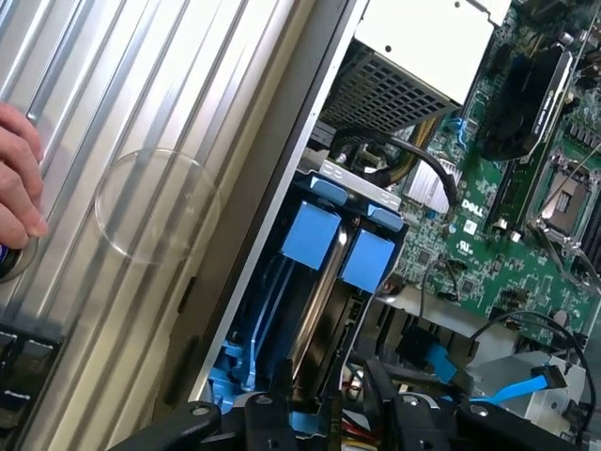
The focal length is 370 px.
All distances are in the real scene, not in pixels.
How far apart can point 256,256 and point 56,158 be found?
0.742ft

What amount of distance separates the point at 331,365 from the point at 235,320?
0.059 metres

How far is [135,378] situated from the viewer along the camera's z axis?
1.014 ft

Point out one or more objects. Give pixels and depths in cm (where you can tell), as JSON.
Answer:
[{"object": "silver power-supply box", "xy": [423, 48], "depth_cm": 17.0}, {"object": "loose blue cable", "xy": [512, 389]}]

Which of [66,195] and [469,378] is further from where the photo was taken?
[66,195]

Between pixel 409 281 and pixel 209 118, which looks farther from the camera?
pixel 409 281

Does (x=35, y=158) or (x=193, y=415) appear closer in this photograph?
(x=193, y=415)

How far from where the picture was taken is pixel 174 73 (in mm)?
304

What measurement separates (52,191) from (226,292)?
0.219m

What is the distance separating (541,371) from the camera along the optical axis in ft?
0.818

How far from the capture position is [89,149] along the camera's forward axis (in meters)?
0.290

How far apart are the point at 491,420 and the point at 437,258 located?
276 millimetres

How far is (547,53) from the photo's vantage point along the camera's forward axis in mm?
307

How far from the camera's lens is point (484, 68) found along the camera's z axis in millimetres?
353

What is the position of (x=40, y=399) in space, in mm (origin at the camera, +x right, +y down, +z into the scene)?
(-205, 134, 289)

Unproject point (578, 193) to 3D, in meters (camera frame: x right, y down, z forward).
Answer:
(0.301, -0.040, 0.394)

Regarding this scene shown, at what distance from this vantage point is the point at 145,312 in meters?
0.308

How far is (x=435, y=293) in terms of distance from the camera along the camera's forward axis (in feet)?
1.165
